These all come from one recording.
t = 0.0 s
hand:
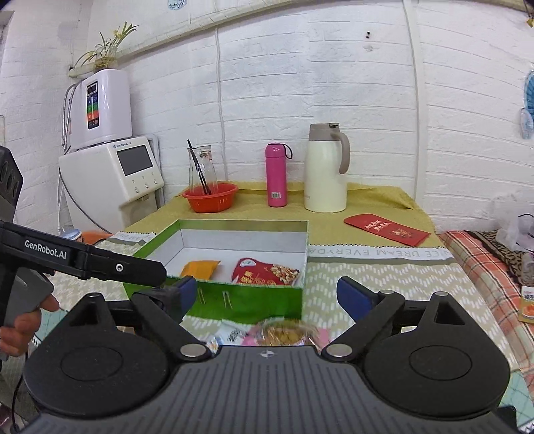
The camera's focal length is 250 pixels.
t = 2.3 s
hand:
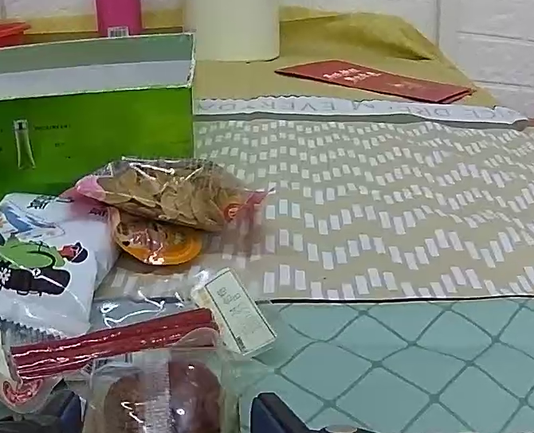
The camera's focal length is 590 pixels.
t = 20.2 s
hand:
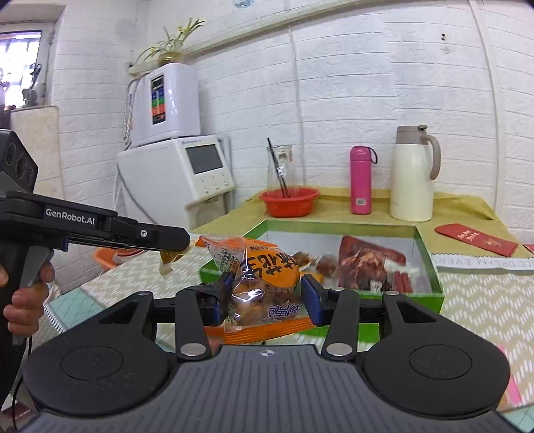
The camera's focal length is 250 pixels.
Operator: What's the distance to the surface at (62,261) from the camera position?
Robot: 73.3 cm
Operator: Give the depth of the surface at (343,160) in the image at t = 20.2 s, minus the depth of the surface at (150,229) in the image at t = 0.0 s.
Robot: 9.8 cm
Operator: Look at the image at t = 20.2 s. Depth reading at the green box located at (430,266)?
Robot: 24.2 cm
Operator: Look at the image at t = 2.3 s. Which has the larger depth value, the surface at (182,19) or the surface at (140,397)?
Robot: The surface at (182,19)
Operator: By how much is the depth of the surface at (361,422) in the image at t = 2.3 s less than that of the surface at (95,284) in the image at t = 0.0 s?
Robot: 20.4 cm
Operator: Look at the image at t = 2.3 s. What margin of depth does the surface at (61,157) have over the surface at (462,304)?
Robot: 6.4 cm
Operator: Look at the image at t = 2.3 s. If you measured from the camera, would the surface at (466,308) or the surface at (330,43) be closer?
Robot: The surface at (466,308)
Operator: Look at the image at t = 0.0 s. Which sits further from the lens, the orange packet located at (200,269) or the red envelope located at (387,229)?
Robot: The red envelope
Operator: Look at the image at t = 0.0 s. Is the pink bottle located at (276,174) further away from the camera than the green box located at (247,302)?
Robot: Yes
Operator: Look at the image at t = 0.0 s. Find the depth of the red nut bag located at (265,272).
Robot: 39.3 cm
